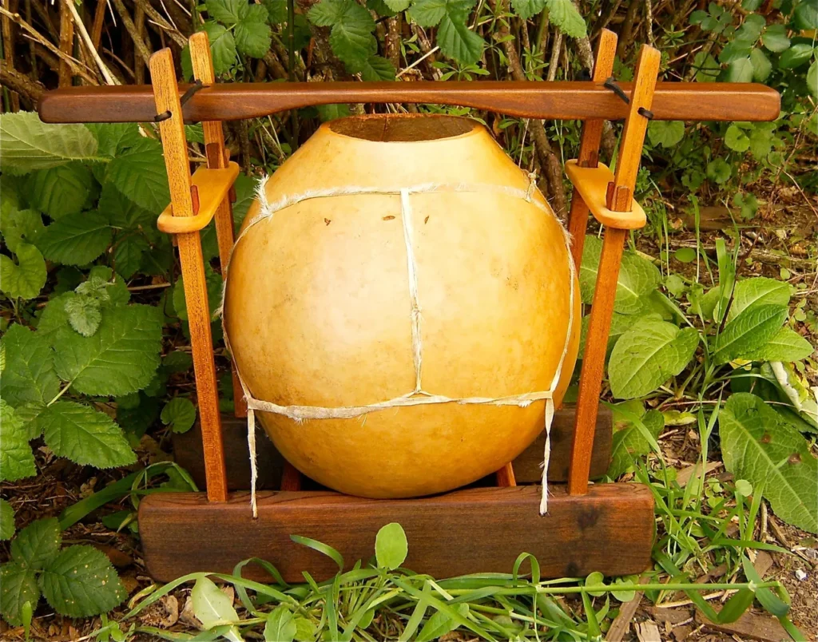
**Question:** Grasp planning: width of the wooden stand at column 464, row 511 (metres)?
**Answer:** The wooden stand at column 464, row 511 measures 0.60m across.

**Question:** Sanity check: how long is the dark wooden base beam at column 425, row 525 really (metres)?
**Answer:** End to end, the dark wooden base beam at column 425, row 525 spans about 0.44m.

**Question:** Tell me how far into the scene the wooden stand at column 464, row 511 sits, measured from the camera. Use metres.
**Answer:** The distance from the camera to the wooden stand at column 464, row 511 is 1.01m.

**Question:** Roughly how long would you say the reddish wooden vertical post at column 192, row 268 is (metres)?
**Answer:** Measured end to end, the reddish wooden vertical post at column 192, row 268 is approximately 0.36m.

